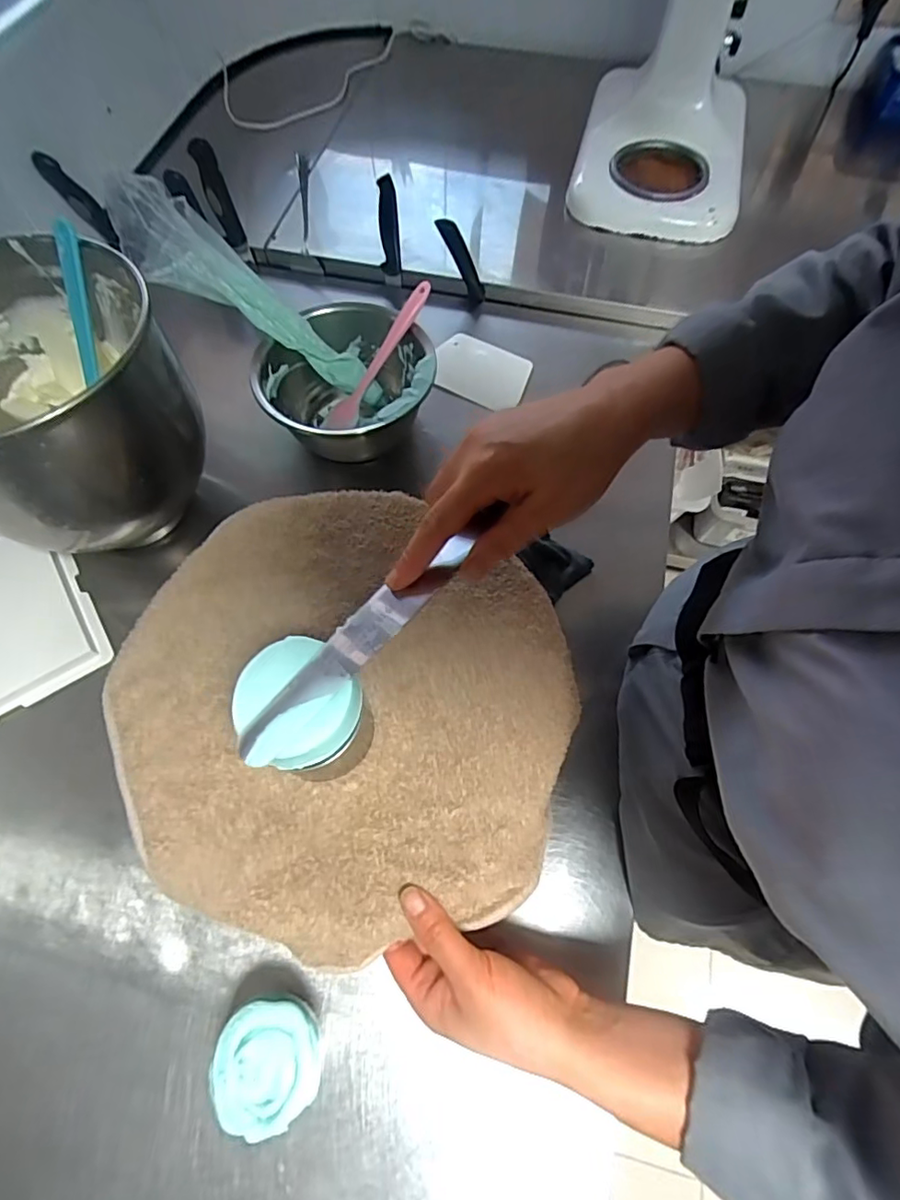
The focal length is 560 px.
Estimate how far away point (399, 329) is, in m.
0.59
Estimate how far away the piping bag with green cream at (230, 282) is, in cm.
57.7
